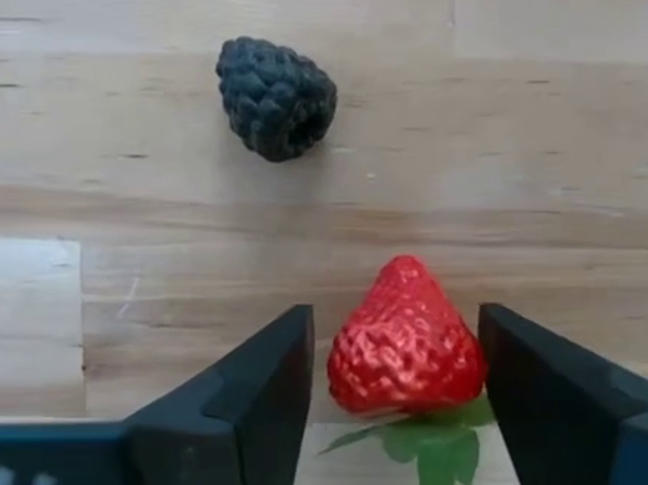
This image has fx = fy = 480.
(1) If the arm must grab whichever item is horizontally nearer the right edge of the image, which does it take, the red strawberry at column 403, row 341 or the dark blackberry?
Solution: the red strawberry
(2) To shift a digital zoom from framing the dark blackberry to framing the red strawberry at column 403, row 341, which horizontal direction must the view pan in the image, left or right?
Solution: right
